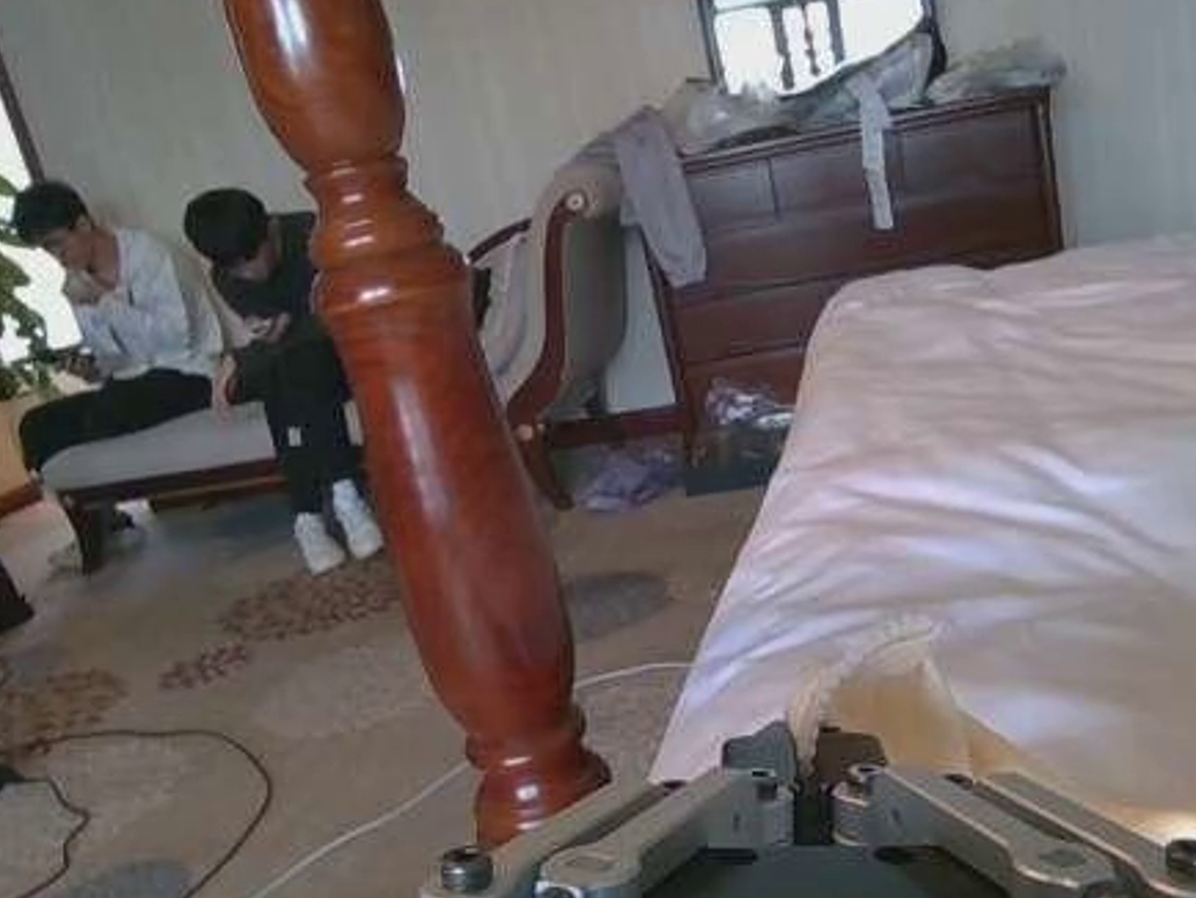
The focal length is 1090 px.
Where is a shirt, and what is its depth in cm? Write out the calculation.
Location: (158, 323)
Edge pixels: (145, 231), (150, 366)
Size in the image = √((150 - 145)² + (366 - 231)²) = 135 px
Actual size ≈ 43.2 cm
Distance = focal length · actual size / size in the image = 1090 · 43.2 / 135 = 348.8 cm
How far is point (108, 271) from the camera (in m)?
3.445
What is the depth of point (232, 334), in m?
3.582
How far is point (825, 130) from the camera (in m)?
2.945
